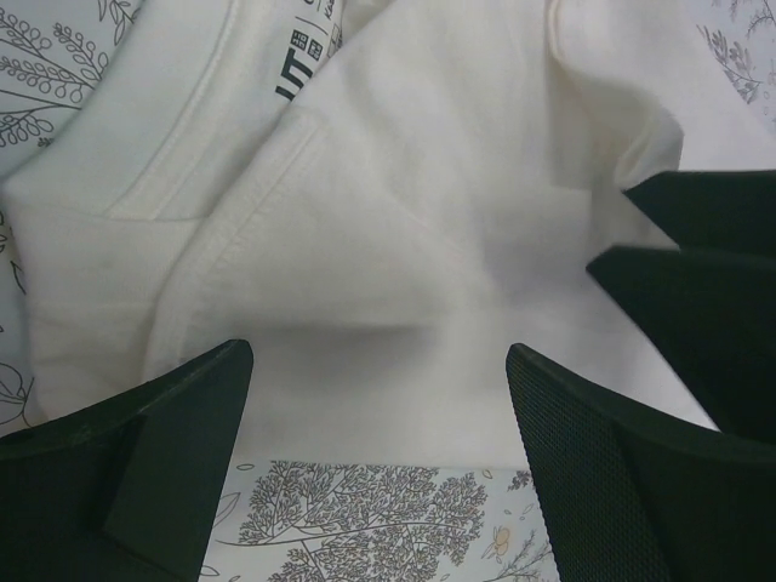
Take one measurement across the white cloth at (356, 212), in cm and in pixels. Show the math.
Actual size ~ 15.2 cm
Endpoints: (356, 35), (356, 461)
Size in pixels = 461 - 35 = 426 px
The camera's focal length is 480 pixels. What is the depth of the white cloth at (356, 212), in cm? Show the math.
Depth = focal length * actual size / size in pixels = 480 * 15.2 / 426 = 17.1 cm
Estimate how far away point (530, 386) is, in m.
0.124
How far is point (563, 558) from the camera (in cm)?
10.2
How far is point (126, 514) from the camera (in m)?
0.079
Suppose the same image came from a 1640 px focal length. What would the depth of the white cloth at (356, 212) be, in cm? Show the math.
Depth = focal length * actual size / size in pixels = 1640 * 15.2 / 426 = 58.5 cm
